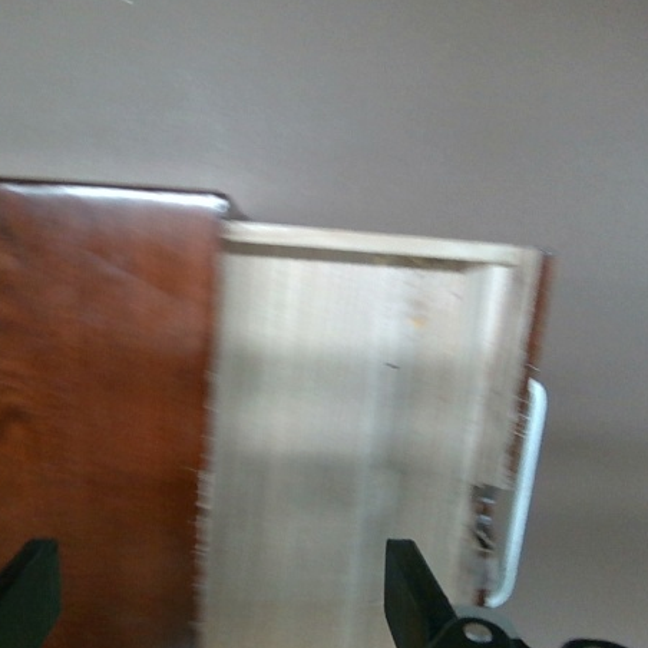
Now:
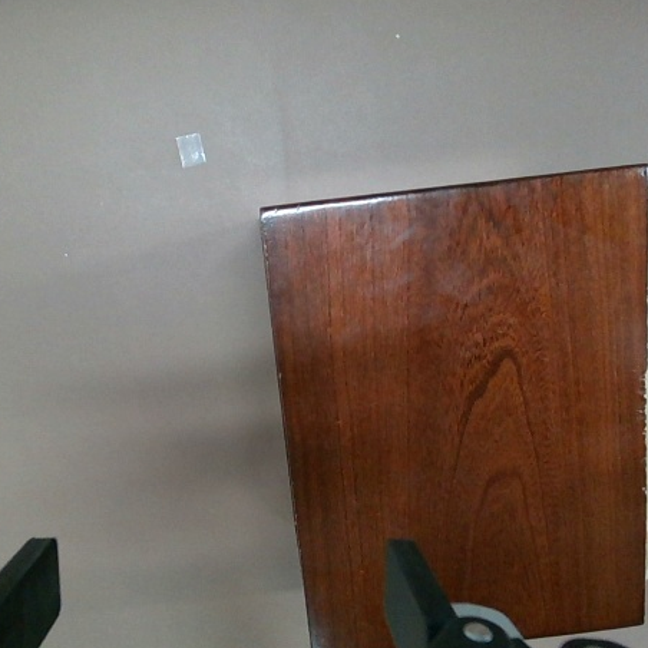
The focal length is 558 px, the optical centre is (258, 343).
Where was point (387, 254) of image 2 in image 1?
out of view
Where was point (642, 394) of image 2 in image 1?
[197, 502]
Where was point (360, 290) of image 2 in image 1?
out of view
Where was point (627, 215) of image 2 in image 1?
[185, 257]
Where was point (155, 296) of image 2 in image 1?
out of view
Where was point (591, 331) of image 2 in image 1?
[131, 406]
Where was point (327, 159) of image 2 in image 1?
[28, 139]
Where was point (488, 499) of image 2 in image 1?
out of view
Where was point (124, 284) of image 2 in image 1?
out of view
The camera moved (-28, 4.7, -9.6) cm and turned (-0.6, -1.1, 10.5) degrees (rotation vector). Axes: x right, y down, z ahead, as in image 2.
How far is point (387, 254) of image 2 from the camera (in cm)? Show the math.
In image 1: out of view, so can't triangulate
Depth ≈ 36.6 cm
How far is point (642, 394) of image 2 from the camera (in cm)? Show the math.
In image 1: (197, 502)
Lens distortion: small
Without the rotation = (197, 502) rotated by (0.6, 1.1, -10.5) degrees = (237, 503)
Parallax in x = 237 - 642 = -405 px
Pixels from centre = 237 - 258 = -21 px
Depth = (focal length · move right - pixels from centre · move ahead) / parallax = (558 · (-28) - (-21) · (-9.6)) / (-405) = (-15624 - 201.6) / (-405) = -15825.6 / (-405) = 39.1 cm
